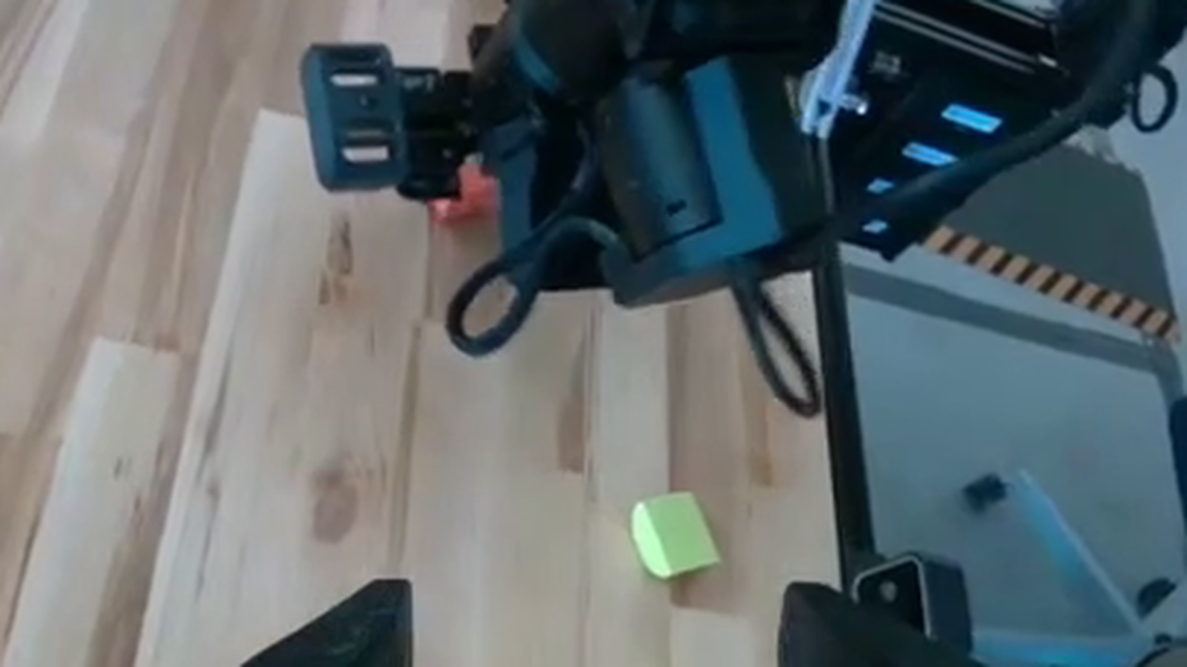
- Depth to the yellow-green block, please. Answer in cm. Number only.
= 42.4
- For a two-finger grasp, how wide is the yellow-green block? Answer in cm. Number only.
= 3.2
